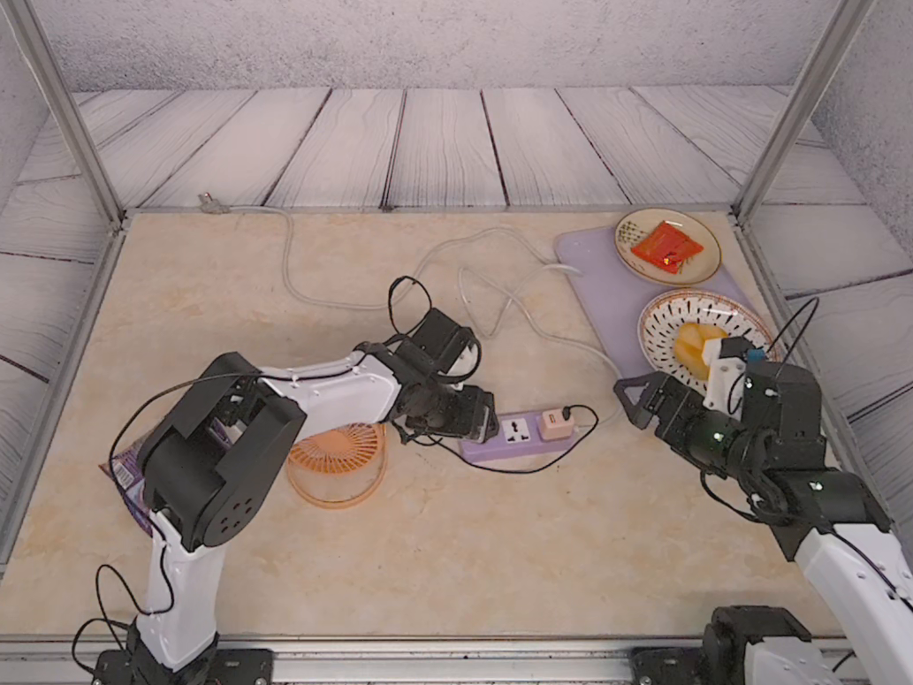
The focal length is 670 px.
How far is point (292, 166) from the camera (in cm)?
119.6
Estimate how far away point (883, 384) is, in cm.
93.1
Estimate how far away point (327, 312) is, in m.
1.090
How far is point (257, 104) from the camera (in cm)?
110.4
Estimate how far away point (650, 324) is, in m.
1.042
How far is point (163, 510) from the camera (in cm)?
54.8
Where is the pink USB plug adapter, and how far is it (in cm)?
(551, 421), 87.9 cm
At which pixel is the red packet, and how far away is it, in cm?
(668, 245), 114.3 cm
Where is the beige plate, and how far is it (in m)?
(696, 268), 1.134 m
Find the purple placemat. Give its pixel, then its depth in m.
(613, 298), 1.093 m
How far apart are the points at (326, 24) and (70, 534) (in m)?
0.783
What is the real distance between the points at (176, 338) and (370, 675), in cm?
56.5
